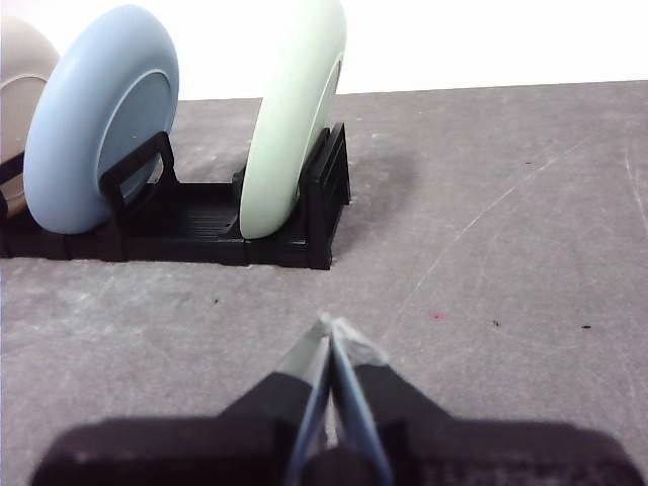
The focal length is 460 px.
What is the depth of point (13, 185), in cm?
41.4
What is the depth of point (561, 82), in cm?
70.3
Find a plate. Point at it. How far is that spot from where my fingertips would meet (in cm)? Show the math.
Where the fingertips would meet: pixel (331, 329), depth ≈ 13.4 cm
Plate: pixel (108, 96), depth ≈ 31.9 cm
Ahead = object depth − fingertip depth = 31.9 − 13.4 = 18.5 cm
Right of the fingertips ≈ -15.5 cm
Down from the fingertips ≈ -12.7 cm
Distance = √(ahead² + right² + down²) = √(18.5² + (-15.5)² + (-12.7)²) = 27.3 cm
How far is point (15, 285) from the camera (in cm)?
37.8
